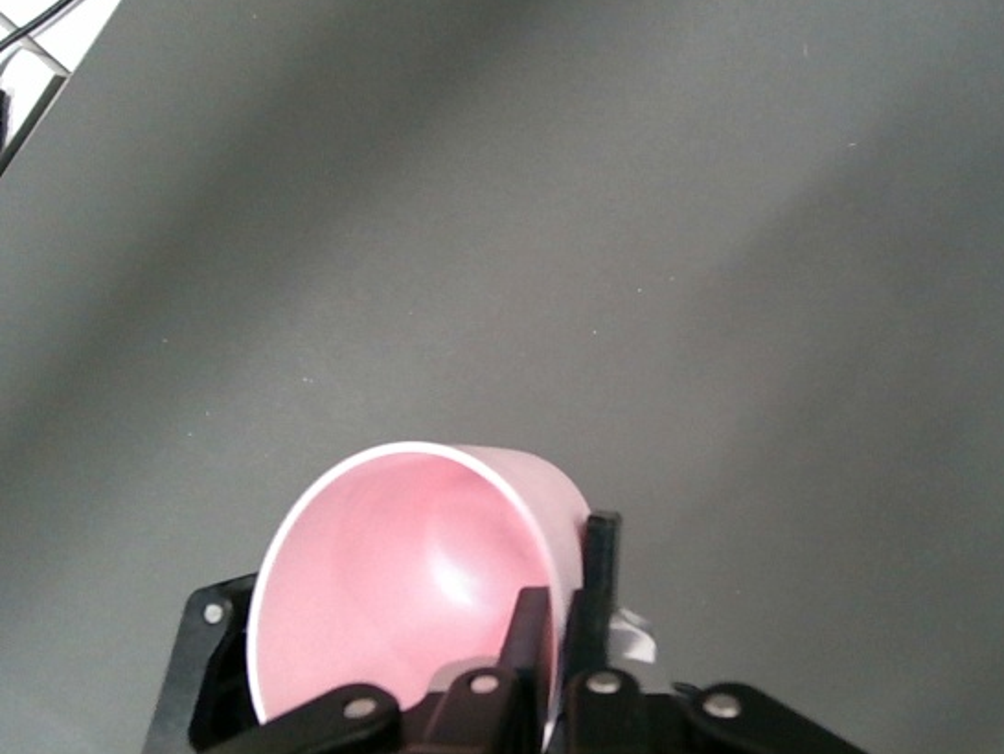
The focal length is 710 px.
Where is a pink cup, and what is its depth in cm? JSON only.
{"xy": [398, 563], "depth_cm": 20.9}
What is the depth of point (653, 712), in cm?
11.8
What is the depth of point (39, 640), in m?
0.571
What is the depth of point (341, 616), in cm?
18.5
